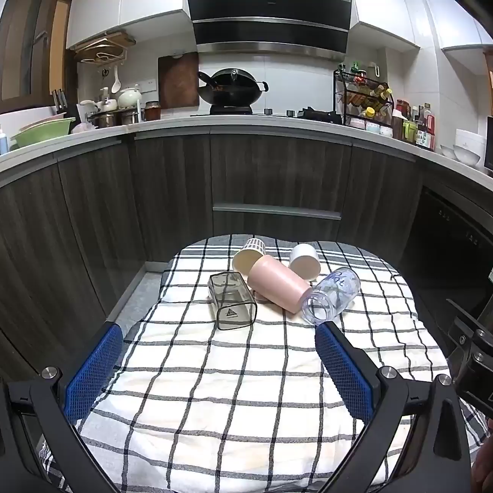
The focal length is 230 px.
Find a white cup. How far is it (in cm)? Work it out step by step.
Location: (305, 262)
Edges: (291, 249), (320, 272)
Span in the image = sqrt((320 - 291)**2 + (272 - 249)**2) = 37 px
Real span ~ 7.8 cm
Distance from the camera = focal length * real span / span in the image = 230 * 7.8 / 37 = 48.5 cm
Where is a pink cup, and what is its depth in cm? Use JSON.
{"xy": [278, 283], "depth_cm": 39.9}
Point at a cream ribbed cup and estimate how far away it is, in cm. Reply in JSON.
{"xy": [248, 254], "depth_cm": 46.7}
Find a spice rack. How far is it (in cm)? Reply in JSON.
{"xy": [364, 99], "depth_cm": 91.5}
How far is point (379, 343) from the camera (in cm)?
32.2
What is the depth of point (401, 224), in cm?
88.5
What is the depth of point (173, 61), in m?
1.080
